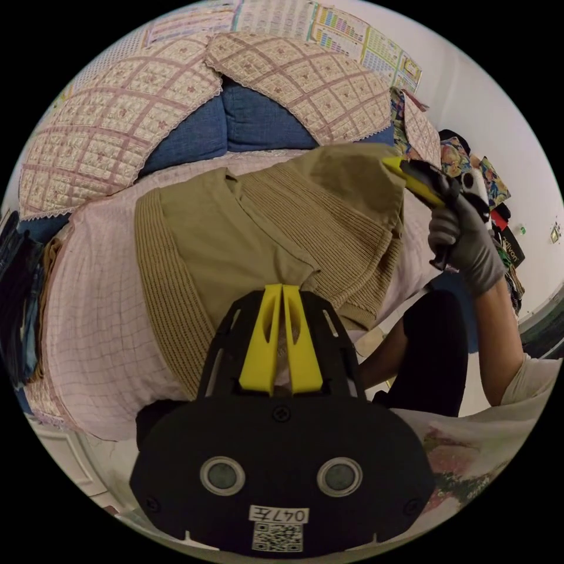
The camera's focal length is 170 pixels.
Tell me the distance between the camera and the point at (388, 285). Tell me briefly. Around 0.314m.
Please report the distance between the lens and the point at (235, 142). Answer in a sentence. Its depth is about 0.542m.
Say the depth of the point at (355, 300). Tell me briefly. Maybe 0.285m.
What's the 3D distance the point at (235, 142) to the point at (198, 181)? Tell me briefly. Estimated: 0.457m.
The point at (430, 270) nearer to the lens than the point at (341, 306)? No.
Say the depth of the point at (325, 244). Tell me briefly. Looks like 0.309m.
